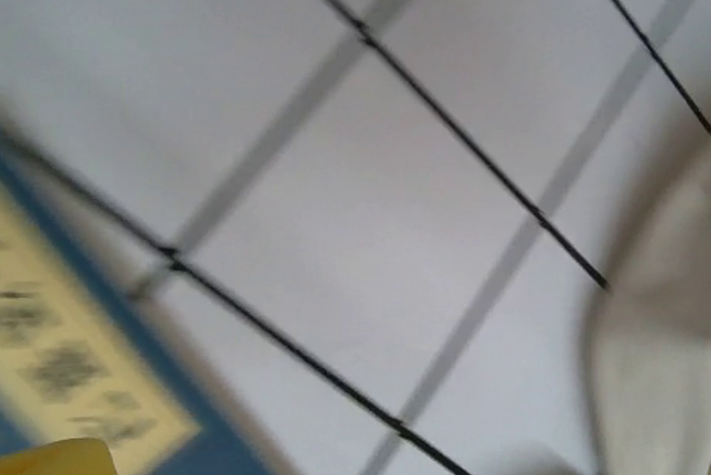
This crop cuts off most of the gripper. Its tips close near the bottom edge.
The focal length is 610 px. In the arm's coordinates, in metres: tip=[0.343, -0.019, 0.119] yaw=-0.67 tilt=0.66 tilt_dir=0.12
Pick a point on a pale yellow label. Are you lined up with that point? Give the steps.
Pale yellow label: pixel (14, 315)
Going straight down, the gripper lands at: (240, 354)
Gap right in the picture ≈ -0.061 m
Gap up in the picture ≈ 0.017 m
Picture right, in the arm's axes = (cos(yaw), sin(yaw)) = (cos(-0.67), sin(-0.67)) = (0.784, -0.621)
Picture up, in the arm's axes = (-sin(yaw), cos(yaw)) = (0.621, 0.784)
Move = gap right × picture right + gap up × picture up = -0.061 × (0.784, -0.621) + 0.017 × (0.621, 0.784) = (-0.037, 0.051) m
New position = tip + move = (0.343, -0.019) + (-0.037, 0.051) = (0.306, 0.032) m
Distance to move = √((-0.037)² + 0.051²) = 0.063 m
Lined up (within 0.02 m)? 0.063 ≥ 0.02, so no
